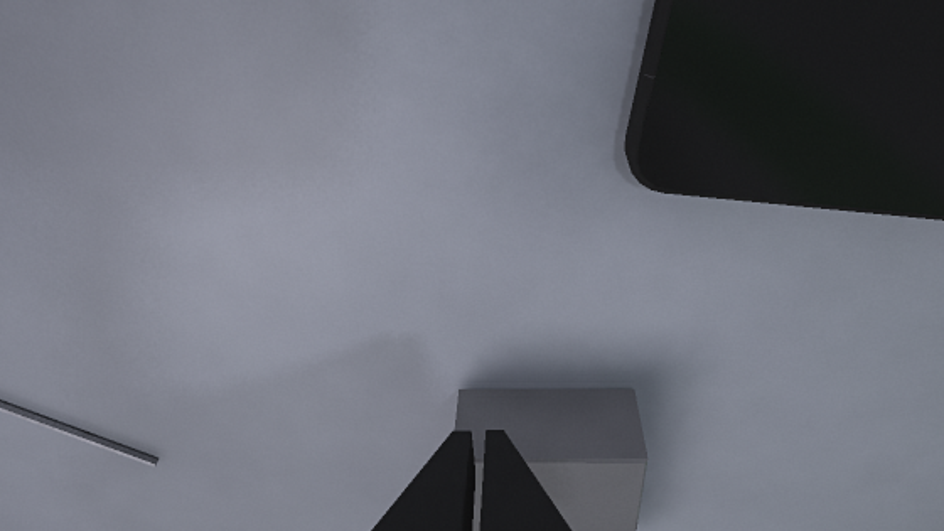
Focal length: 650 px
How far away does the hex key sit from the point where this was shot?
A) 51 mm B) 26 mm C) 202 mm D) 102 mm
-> C) 202 mm
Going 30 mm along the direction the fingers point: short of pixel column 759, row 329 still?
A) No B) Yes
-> B) Yes
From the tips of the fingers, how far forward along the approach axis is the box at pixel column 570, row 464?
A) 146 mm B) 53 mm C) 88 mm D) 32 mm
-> D) 32 mm
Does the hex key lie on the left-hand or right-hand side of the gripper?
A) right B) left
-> B) left
